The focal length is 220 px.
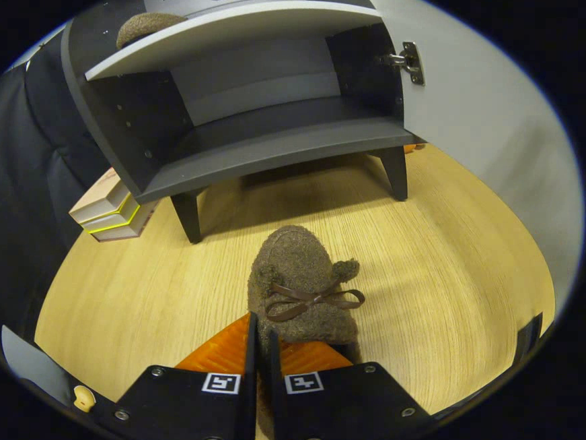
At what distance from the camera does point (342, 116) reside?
265mm

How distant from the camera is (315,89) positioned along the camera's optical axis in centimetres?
38.6

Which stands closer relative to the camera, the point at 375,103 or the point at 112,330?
the point at 112,330

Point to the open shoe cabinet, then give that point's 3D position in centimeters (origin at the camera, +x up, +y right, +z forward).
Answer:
[255,147], at (9.2, -3.9, 22.9)

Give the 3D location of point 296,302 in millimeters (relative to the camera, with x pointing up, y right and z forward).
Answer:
(-57, 3, 124)

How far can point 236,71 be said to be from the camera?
33.4 cm

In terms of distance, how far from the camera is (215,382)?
0.056 meters

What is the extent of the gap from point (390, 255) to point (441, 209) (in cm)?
11.9

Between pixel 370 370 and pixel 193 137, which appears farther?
pixel 193 137

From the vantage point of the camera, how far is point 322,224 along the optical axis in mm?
273

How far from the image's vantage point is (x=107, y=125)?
14.3 centimetres

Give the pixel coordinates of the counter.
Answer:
[443,298]

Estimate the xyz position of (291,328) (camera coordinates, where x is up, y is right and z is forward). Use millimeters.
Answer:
(-68, 1, 108)

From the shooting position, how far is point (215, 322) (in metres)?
0.192

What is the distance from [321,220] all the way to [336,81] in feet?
1.170

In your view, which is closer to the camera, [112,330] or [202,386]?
[202,386]

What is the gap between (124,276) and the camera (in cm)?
26.0

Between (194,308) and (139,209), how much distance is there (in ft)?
0.861

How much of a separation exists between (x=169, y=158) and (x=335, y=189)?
0.817ft
